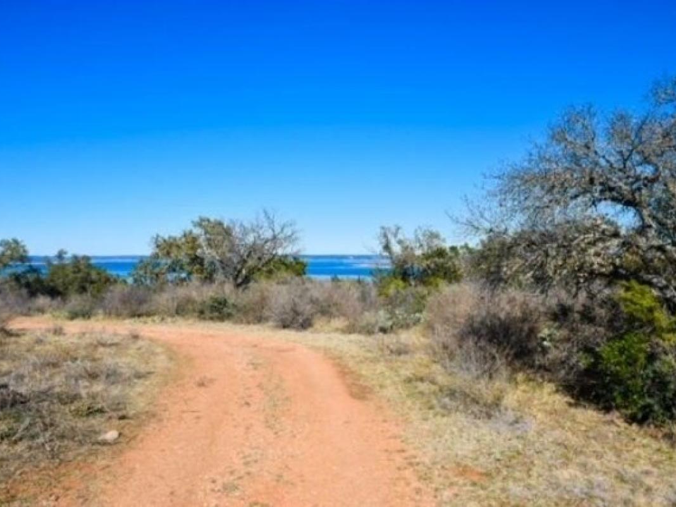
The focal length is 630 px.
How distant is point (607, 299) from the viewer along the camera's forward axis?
13.7 metres

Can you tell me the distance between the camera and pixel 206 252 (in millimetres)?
35050

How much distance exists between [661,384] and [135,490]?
27.3 ft

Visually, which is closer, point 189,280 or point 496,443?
point 496,443

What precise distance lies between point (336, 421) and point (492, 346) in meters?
5.77

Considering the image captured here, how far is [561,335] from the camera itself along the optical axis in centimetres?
1397

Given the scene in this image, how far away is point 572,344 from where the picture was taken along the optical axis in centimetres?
1343

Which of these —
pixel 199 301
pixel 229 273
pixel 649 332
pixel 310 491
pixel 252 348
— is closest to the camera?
pixel 310 491

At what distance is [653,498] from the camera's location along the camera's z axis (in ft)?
23.3

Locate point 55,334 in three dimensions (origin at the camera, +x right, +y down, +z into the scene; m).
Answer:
(-8.69, 2.48, 19.35)

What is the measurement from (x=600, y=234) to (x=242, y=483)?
28.8ft

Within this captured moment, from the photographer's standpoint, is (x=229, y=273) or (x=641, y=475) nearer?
(x=641, y=475)

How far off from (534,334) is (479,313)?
1.46m

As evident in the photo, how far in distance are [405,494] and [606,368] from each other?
5.80 meters

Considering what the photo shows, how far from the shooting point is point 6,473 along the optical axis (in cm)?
723

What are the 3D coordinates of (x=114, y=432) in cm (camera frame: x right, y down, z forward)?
(-318, 255, 895)

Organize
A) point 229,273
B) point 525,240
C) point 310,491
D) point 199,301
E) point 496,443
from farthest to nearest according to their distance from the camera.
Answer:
point 229,273, point 199,301, point 525,240, point 496,443, point 310,491

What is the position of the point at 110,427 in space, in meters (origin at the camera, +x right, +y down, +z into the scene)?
(-3.39, 2.60, 9.37)

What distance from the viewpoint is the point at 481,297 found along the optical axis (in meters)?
16.6

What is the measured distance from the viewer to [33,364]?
13501mm

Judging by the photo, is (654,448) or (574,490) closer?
(574,490)

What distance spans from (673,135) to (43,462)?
1220 centimetres

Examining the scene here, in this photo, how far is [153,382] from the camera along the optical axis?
41.8 feet
